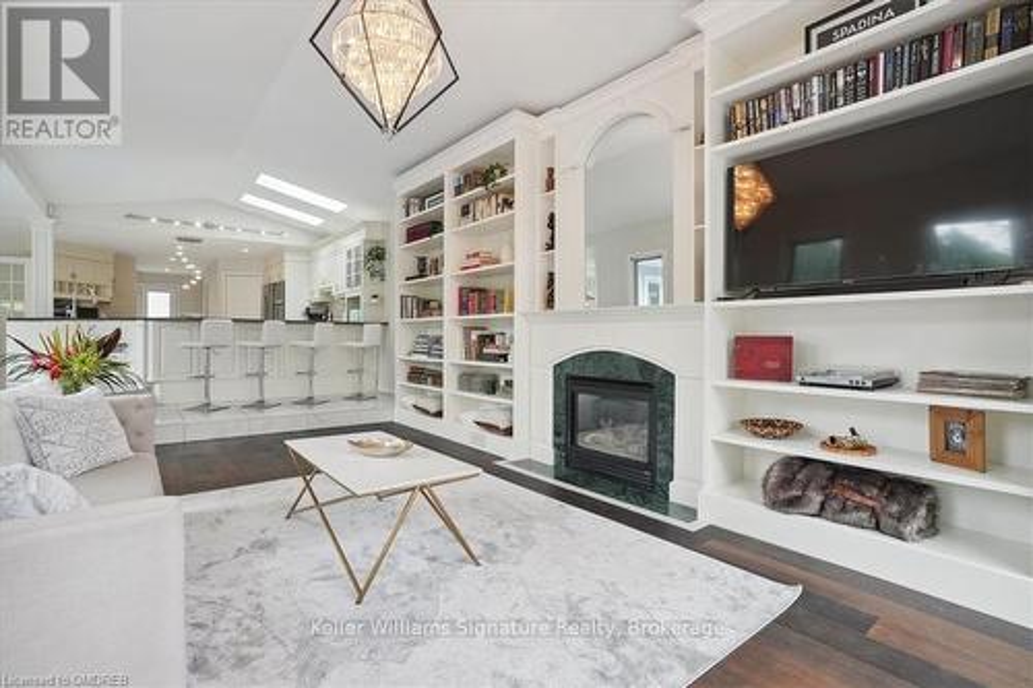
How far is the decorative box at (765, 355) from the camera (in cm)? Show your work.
Endpoints: (728, 358), (793, 358)
Physical span ≈ 34.4 cm
Apparent span = 793 - 728 = 65 px
Focal length ≈ 510 px
Depth = focal length · physical span / apparent span = 510 · 34.4 / 65 = 269.9 cm
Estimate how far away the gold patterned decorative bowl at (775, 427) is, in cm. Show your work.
Endpoints: (740, 428), (804, 428)
Physical span ≈ 32.9 cm
Apparent span = 804 - 740 = 64 px
Depth = focal length · physical span / apparent span = 510 · 32.9 / 64 = 262.2 cm
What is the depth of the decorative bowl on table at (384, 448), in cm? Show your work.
Endpoints: (348, 442), (413, 444)
Physical span ≈ 32.1 cm
Apparent span = √((413 - 348)² + (444 - 442)²) = 65 px
Depth = focal length · physical span / apparent span = 510 · 32.1 / 65 = 251.9 cm
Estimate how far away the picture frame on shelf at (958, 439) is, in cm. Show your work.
Endpoints: (959, 408), (959, 468)
Physical span ≈ 24.6 cm
Apparent span = 468 - 408 = 60 px
Depth = focal length · physical span / apparent span = 510 · 24.6 / 60 = 209.1 cm
